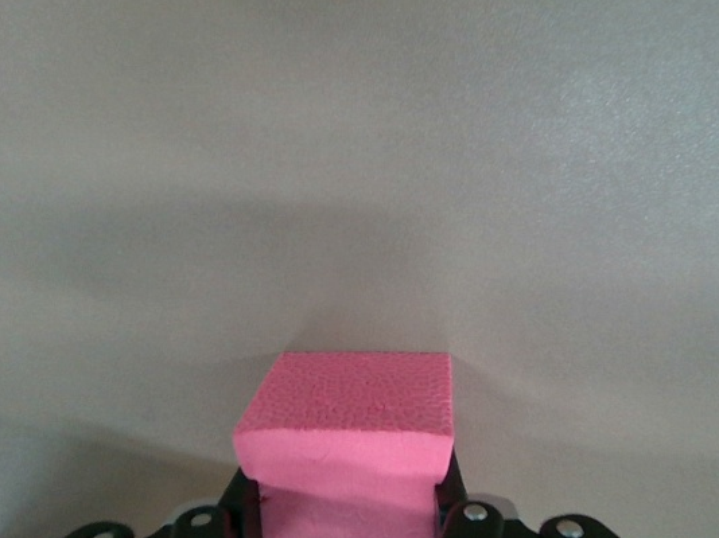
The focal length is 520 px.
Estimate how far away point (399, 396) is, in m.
0.141
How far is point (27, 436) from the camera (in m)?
0.197
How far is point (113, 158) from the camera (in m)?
0.176
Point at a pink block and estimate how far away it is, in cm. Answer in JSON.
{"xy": [345, 435], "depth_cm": 12.2}
